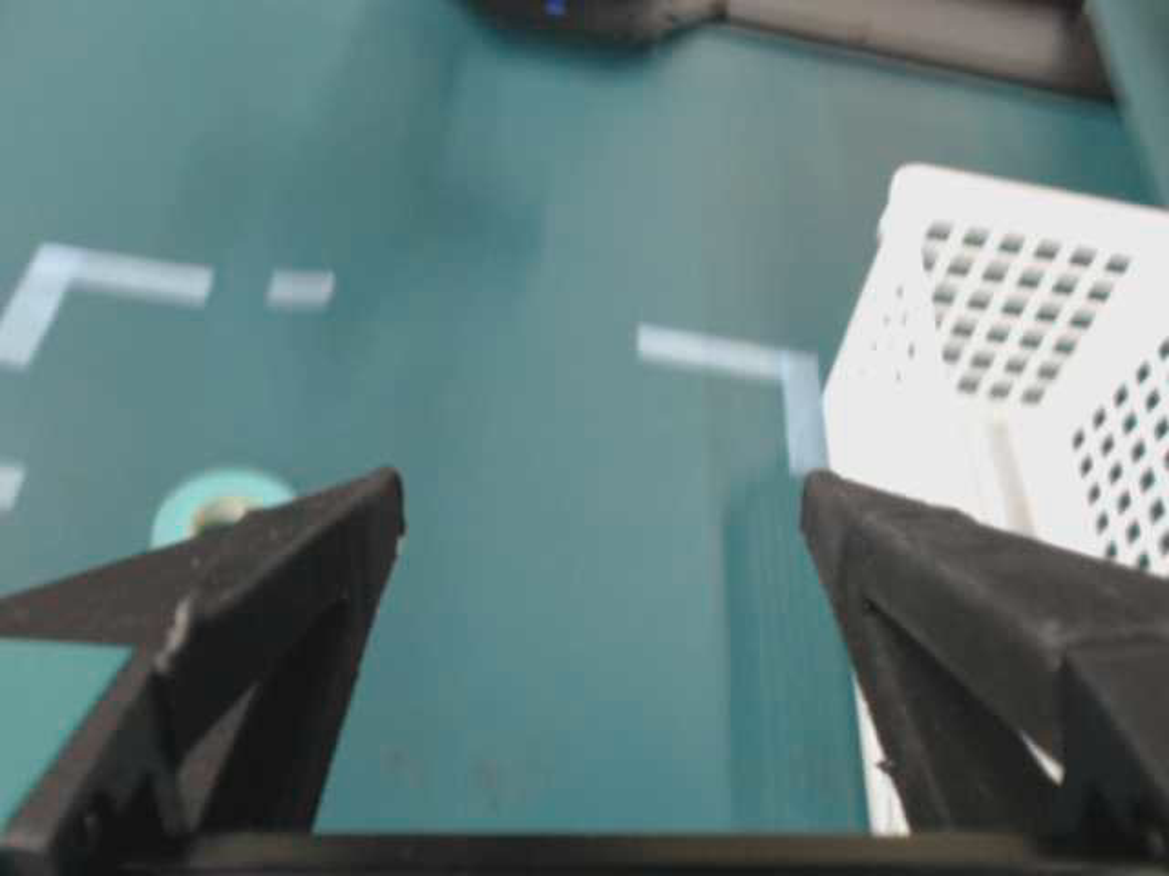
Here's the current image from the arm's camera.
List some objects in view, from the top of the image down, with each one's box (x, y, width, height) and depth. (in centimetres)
white plastic basket: [826, 166, 343, 409], 52.2 cm
green tape roll: [150, 467, 144, 82], 42.8 cm

